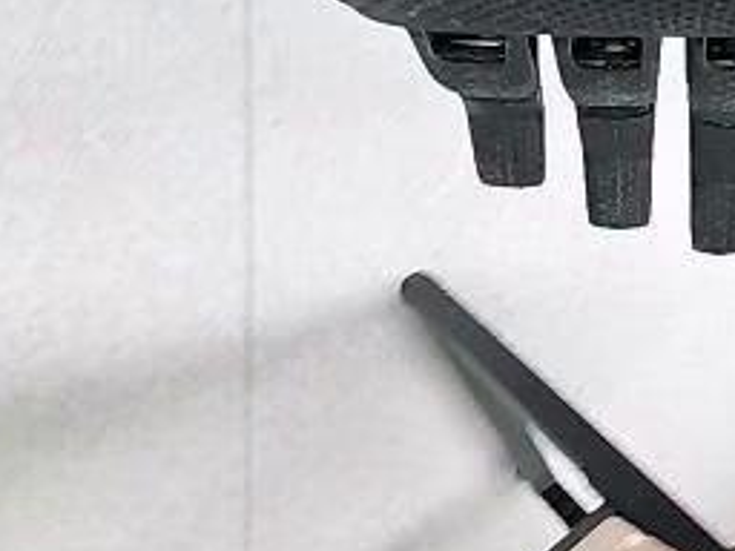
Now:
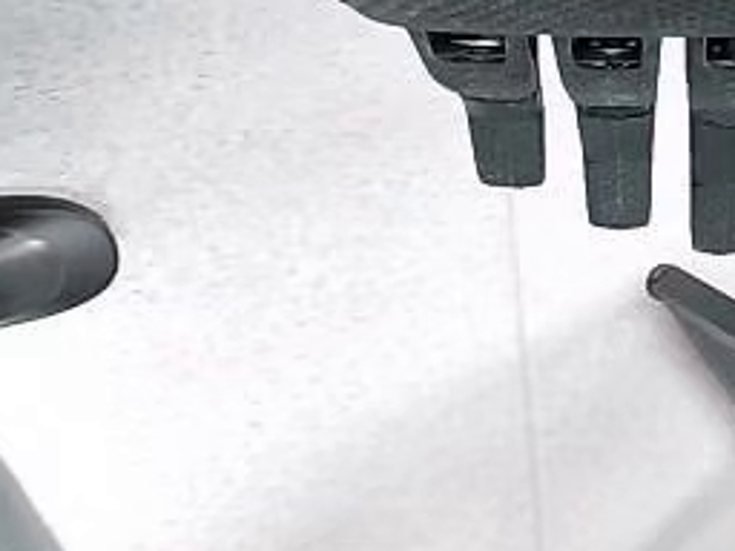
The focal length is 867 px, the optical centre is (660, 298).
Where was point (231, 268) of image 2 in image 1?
out of view
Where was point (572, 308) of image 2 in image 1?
[310, 298]
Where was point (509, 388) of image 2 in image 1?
[227, 367]
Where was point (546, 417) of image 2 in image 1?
[269, 404]
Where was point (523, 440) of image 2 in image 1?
[238, 423]
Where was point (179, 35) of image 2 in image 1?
out of view
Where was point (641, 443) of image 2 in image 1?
[377, 448]
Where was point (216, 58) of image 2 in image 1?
out of view
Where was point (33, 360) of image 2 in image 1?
out of view
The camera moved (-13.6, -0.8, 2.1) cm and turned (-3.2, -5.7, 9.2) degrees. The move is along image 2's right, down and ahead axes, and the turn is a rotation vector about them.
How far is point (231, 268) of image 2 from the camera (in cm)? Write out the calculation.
In image 1: out of view, so can't triangulate
Depth ~ 52.9 cm
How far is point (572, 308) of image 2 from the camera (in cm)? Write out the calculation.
In image 1: (310, 298)
Lens distortion: small
Corrected for the turn = (310, 298) rotated by (3.2, 5.7, -9.2) degrees = (407, 298)
Shift in x = 407 - 572 = -165 px
Pixels from centre = 407 - 660 = -253 px
Depth = (focal length * move right - pixels from centre * move ahead) / shift = (867 * (-13.6) - (-253) * 2.1) / (-165) = (-11791.2 - (-531.3)) / (-165) = -11259.9 / (-165) = 68.2 cm
